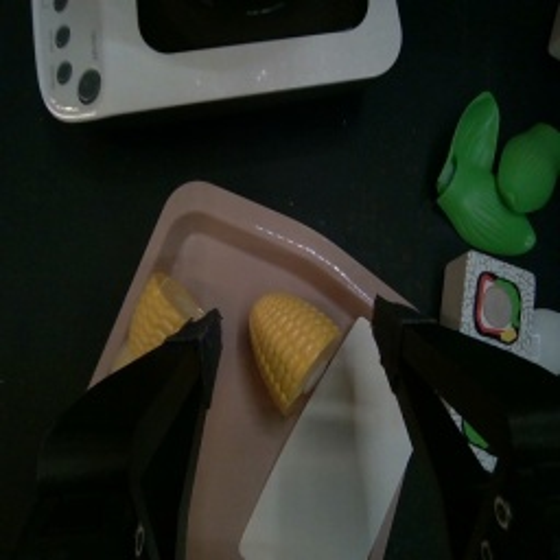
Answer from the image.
**Question:** How far away does point (217, 162) sit from the point where this was shot, in centimeters?
**Answer:** ~18.3cm

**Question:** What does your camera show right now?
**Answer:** Your black gripper fingers are over a pink tray holding two yellow corn pieces and a flat white piece, with green toy pieces and a white device nearby on a dark surface.

**Question:** Estimate, in the real 3D scene, the distance from the pink cutting board at (222, 230) to point (217, 162). Give it in centimeters.
**Answer:** ~3.1cm

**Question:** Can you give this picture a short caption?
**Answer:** Toy corn on a pink tray

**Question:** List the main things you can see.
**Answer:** Yellow corn pieces, pink tray, white flat piece, green husk-like pieces, patterned blocks, white device, black gripper

